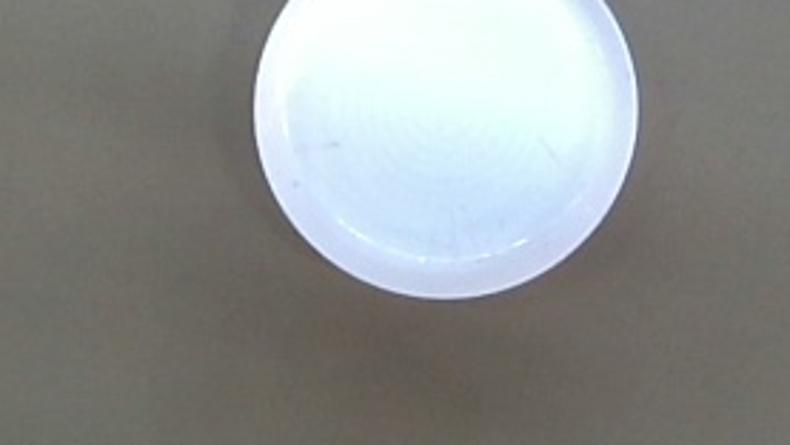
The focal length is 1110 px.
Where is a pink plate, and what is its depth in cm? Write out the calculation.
Location: (449, 109)
Endpoints: (255, 109), (637, 109)
Apparent size = 637 - 255 = 382 px
Physical size ≈ 18.6 cm
Depth = focal length * physical size / apparent size = 1110 * 18.6 / 382 = 54.0 cm
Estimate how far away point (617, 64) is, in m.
0.53
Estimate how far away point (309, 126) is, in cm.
54.8
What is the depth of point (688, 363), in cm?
57.1
